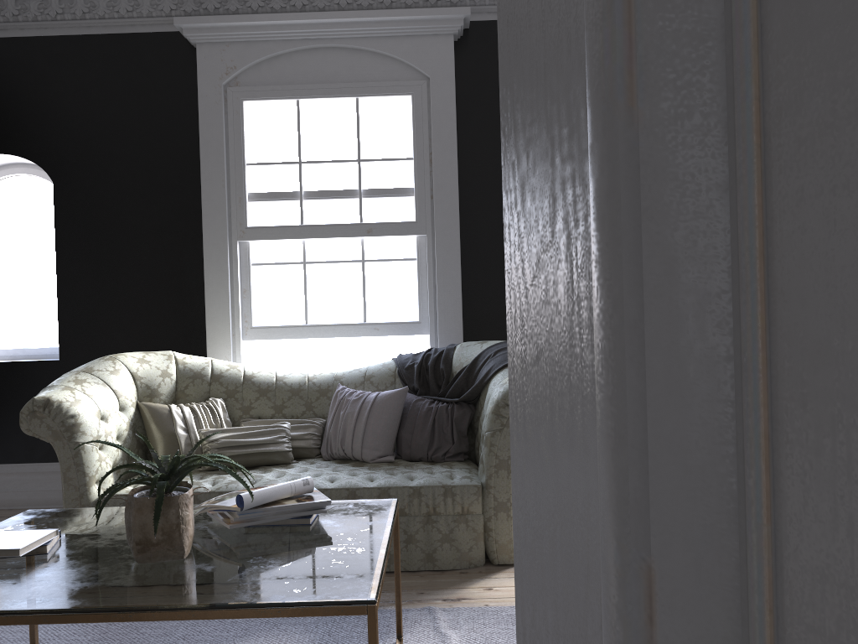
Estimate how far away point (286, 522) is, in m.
2.595
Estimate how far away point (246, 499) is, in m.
2.537
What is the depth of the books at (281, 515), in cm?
261.0
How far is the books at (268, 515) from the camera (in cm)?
260.8
